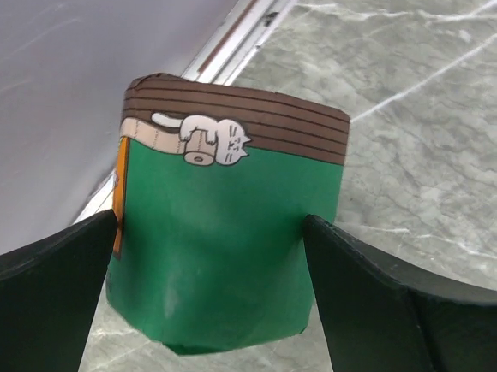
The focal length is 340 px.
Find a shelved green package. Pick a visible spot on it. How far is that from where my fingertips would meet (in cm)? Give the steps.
Where the fingertips would meet: at (208, 220), depth ≈ 14.9 cm
Shelved green package: at (224, 166), depth ≈ 12.7 cm
Forward = object depth - fingertip depth = 12.7 - 14.9 = -2.2 cm
Right of the fingertips ≈ 0.7 cm
Down from the fingertips ≈ -2.3 cm
Total distance = sqrt(forward^2 + right^2 + down^2) = sqrt((-2.2)^2 + 0.7^2 + (-2.3)^2) = 3.3 cm
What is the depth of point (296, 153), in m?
0.135
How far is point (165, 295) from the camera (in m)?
0.133
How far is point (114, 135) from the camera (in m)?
0.226
